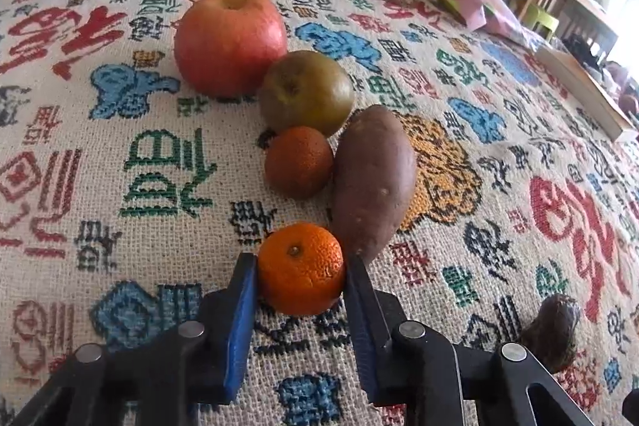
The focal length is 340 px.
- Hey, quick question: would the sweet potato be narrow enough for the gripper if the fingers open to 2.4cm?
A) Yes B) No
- B)
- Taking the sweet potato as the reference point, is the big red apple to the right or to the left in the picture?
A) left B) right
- A)
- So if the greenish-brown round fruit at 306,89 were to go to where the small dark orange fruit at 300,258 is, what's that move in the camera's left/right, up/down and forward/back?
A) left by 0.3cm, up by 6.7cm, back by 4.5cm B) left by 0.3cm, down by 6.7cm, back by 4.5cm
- B)
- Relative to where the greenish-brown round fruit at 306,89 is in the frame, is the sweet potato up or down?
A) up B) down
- B)
